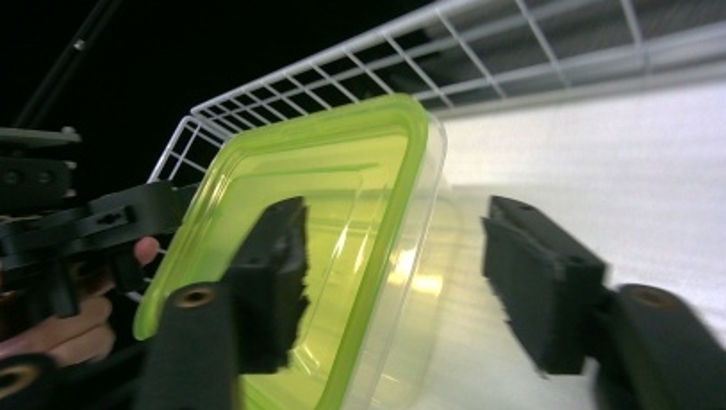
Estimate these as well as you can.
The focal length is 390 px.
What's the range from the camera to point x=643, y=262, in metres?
0.107
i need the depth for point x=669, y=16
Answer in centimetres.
12.6
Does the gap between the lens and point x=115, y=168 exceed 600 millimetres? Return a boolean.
True
